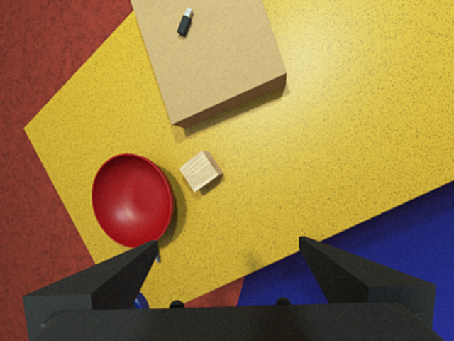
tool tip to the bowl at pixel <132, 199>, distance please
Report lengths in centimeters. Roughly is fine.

~34cm

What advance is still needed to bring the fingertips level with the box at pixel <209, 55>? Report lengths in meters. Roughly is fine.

~0.19m

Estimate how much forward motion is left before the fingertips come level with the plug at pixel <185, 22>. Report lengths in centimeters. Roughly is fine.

~19cm

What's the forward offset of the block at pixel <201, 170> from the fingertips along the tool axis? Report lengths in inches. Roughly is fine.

~8in

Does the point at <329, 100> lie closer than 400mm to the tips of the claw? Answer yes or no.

yes

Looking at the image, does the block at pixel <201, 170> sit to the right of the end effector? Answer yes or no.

no

